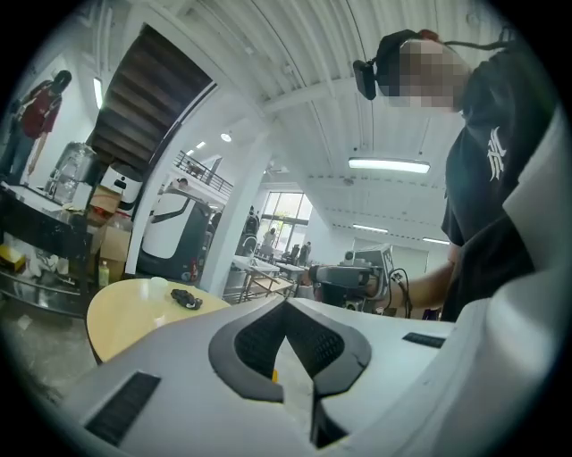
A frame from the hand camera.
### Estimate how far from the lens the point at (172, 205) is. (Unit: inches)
Depth: 48.9 in.

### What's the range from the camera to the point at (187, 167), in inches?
211.6 in, roughly.

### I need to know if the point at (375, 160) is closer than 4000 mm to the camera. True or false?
True

